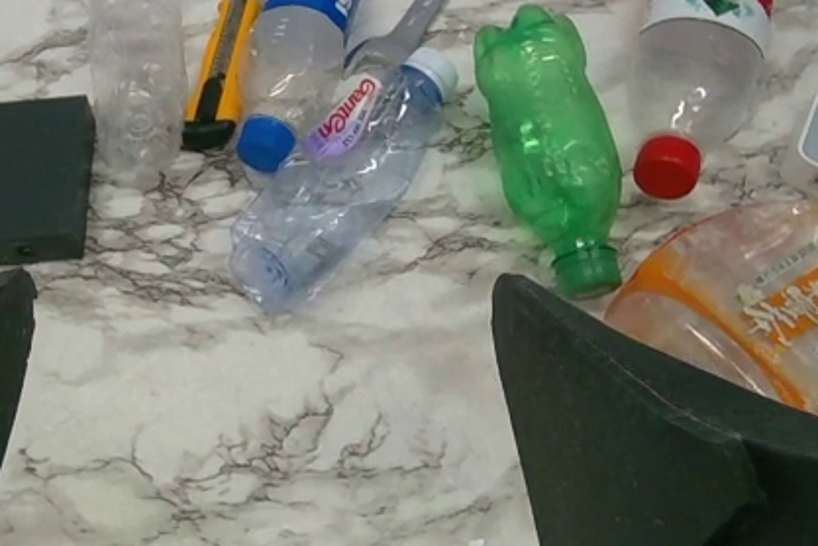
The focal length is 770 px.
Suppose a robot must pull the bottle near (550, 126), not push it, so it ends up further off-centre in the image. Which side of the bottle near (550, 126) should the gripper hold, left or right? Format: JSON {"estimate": "right"}
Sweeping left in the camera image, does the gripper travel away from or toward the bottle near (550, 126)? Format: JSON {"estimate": "away from"}
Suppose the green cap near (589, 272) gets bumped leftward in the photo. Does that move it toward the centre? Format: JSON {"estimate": "yes"}
